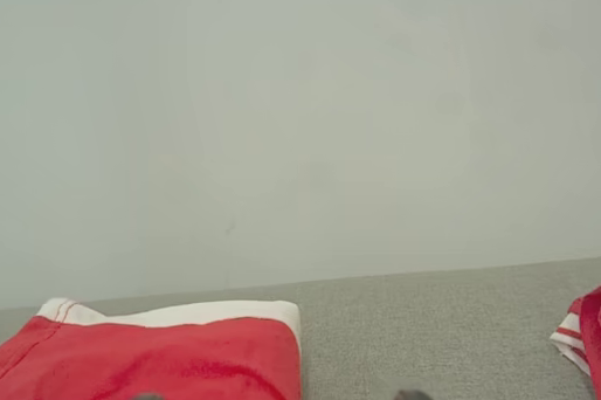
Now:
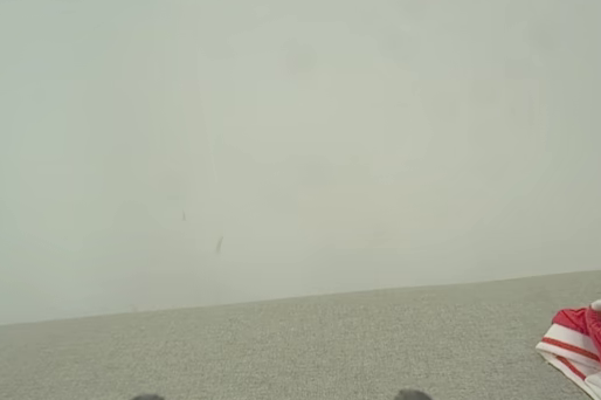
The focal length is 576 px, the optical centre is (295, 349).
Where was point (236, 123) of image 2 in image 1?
[245, 102]
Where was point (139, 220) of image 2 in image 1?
[147, 203]
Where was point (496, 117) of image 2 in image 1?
[516, 94]
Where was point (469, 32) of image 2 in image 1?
[488, 3]
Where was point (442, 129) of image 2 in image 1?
[459, 106]
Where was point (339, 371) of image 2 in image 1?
[341, 361]
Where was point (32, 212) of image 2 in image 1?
[39, 194]
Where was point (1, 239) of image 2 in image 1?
[10, 222]
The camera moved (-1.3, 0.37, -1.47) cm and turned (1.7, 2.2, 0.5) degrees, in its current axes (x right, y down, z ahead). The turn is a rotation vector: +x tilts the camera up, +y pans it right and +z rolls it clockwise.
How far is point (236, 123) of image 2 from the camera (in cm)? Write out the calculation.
In image 1: (245, 102)
Lens distortion: small
With the camera's turn undone = (245, 102) rotated by (-1.7, -2.2, -0.5) degrees = (221, 122)
Shift in x = 221 − 236 = -15 px
Pixels from centre = 221 − 295 = -74 px
Depth = (focal length × move right − pixels from centre × move ahead) / shift = (576 × (-1.3) − (-74) × (-1.47)) / (-15) = (-748.8 − 108.78) / (-15) = -857.58 / (-15) = 57.2 cm
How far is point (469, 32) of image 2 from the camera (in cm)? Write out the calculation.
In image 1: (488, 3)
Lens distortion: too large to triangulate
Estimated depth ≈ 53.0 cm
